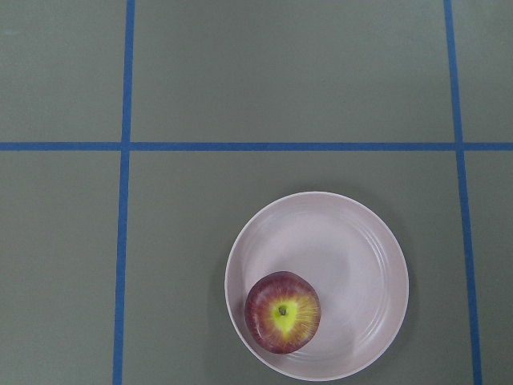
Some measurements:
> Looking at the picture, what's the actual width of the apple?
About 0.08 m, judging by the image.
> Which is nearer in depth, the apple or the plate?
The closer one is the apple.
